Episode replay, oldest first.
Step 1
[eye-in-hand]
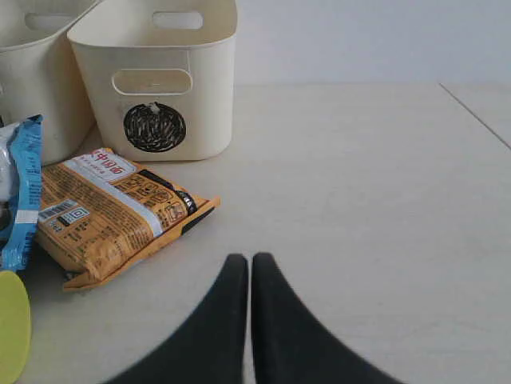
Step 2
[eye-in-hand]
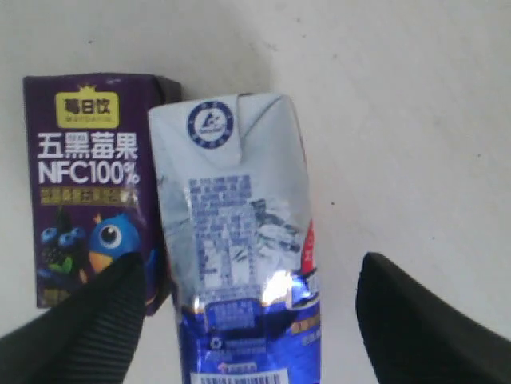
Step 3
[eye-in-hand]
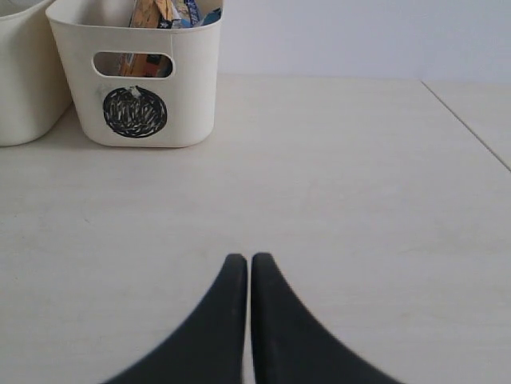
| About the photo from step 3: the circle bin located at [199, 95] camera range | 44 cm |
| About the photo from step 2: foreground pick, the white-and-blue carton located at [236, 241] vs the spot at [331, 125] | the white-and-blue carton located at [236, 241] |
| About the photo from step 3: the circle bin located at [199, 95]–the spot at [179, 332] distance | 39 cm |
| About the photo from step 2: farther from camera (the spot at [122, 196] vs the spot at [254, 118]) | the spot at [122, 196] |
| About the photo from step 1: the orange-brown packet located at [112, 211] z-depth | 34 cm |
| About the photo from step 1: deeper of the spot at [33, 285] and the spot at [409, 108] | the spot at [409, 108] |
